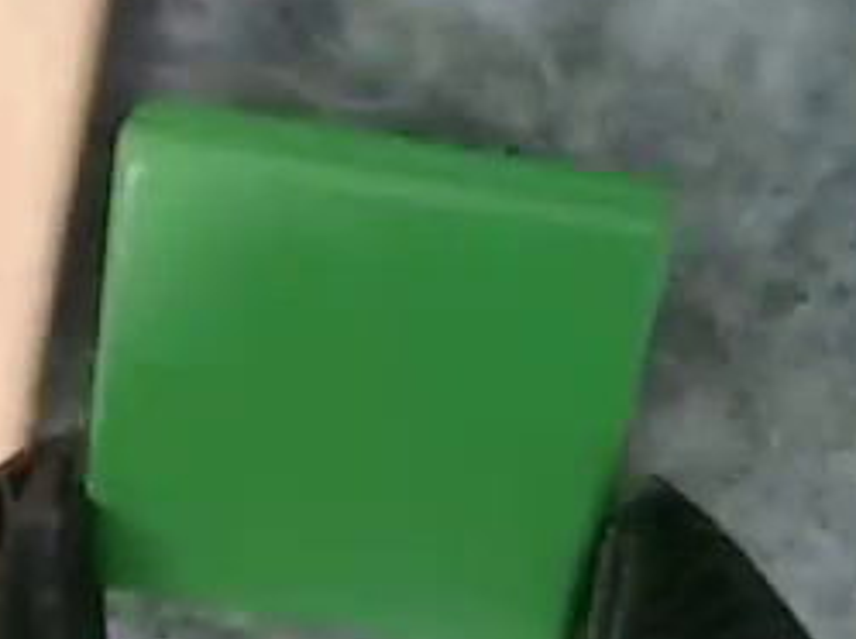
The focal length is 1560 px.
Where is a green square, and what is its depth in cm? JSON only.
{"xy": [379, 338], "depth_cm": 11.2}
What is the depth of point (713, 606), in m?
0.107
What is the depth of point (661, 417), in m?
0.132
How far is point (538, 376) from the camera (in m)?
0.115
